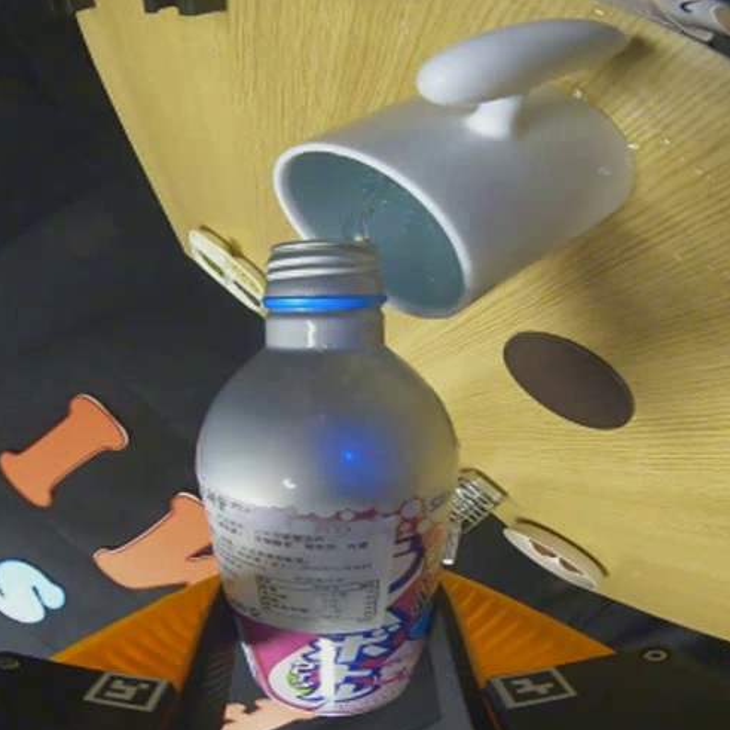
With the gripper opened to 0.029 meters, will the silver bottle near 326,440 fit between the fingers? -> no
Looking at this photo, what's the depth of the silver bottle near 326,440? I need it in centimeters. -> around 9.1 centimeters
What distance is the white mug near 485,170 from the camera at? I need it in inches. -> around 3.4 inches
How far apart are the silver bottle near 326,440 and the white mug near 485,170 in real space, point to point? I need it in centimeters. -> around 7.3 centimeters
